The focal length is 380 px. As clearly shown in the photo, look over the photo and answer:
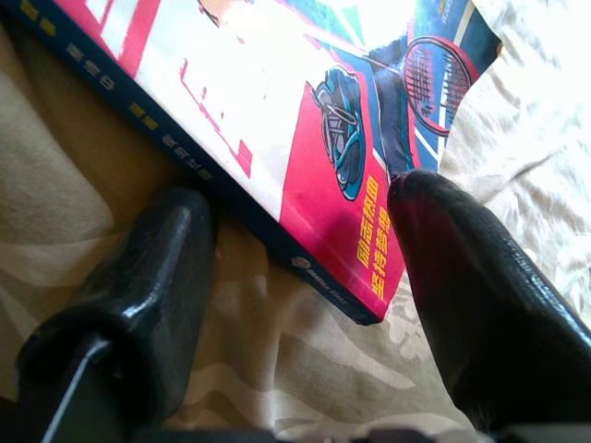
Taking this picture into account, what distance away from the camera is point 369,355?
0.397 feet

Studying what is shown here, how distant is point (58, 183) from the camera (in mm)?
73

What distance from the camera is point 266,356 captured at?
9.9 cm

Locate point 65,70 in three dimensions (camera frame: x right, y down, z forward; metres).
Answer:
(-0.043, -0.028, 0.070)

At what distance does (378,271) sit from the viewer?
11.5 centimetres

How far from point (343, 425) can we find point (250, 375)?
0.04m

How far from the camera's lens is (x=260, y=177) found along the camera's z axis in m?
0.09

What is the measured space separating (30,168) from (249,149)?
4.3 cm

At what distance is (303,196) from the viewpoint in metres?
0.10

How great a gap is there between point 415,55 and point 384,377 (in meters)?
0.12

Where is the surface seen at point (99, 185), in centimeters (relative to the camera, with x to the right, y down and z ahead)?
(-4.1, -0.7, 7.8)

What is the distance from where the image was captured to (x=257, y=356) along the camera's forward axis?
9.8 centimetres

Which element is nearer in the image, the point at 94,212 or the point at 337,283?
the point at 94,212

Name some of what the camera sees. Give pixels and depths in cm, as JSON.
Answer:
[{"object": "comic book", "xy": [304, 138], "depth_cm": 10.0}]

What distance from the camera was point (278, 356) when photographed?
10.4 cm

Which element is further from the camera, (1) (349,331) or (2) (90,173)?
(1) (349,331)

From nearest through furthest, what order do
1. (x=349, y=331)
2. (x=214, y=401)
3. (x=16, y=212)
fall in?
(x=16, y=212) < (x=214, y=401) < (x=349, y=331)

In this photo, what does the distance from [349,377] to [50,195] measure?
0.313ft
